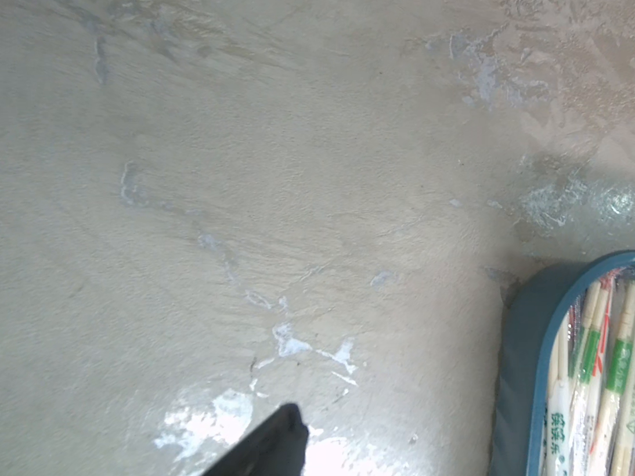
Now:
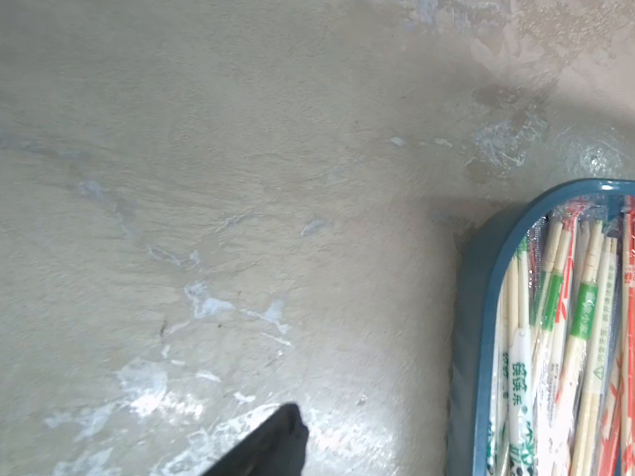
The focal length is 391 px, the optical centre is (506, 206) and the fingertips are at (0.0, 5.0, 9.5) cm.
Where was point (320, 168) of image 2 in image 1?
[389, 226]
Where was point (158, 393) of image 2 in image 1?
[244, 421]
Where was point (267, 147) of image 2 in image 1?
[347, 207]
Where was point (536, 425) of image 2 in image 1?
[571, 474]
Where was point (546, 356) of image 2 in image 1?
[583, 407]
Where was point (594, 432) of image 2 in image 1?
out of view
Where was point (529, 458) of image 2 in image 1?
out of view
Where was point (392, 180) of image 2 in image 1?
[449, 238]
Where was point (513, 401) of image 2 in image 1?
[551, 450]
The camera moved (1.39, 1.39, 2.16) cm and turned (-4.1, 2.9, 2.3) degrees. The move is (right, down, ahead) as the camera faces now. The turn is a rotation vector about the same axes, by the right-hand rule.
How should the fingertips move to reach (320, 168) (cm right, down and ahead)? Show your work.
In image 1: (389, 226)
Lens distortion: small
With the camera's turn undone = (389, 226) rotated by (4.1, -2.9, -2.3) degrees = (368, 203)
Disparity in x = 368 - 320 = 48 px
Pixels from centre = 368 - 506 = -138 px
Depth = (focal length * move right - pixels from centre * move ahead) / disparity = (391 * 1.39 - (-138) * 2.16) / 48 = (543.49 - (-298.08)) / 48 = 841.57 / 48 = 17.5 cm
Right of the camera = (x - centre x) * depth / focal length = (320 - 506) * 17.5 / 391 = -8.3 cm
Down from the camera = (y - centre y) * depth / focal length = (168 - 206) * 17.5 / 391 = -1.7 cm
Offset = (right, down, depth) - fingertips = (-8.3, -1.7, 17.5) - (0.0, 5.0, 9.5) = (-8.3, -6.7, 8.0) cm
Between the fingers? no
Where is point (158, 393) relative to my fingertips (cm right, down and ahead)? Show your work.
In image 1: (244, 421)
Lens distortion: small
With the camera's turn undone = (244, 421) rotated by (4.1, -2.9, -2.3) degrees = (233, 403)
Disparity in x = 233 - 158 = 75 px
Pixels from centre = 233 - 506 = -273 px
Depth = (focal length * move right - pixels from centre * move ahead) / disparity = (391 * 1.39 - (-273) * 2.16) / 75 = (543.49 - (-589.68)) / 75 = 1133.17 / 75 = 15.1 cm
Right of the camera ~ -13.5 cm
Down from the camera ~ 6.8 cm
Offset = (right, down, depth) - fingertips = (-13.5, 6.8, 15.1) - (0.0, 5.0, 9.5) = (-13.5, 1.8, 5.6) cm
Between the fingers? no
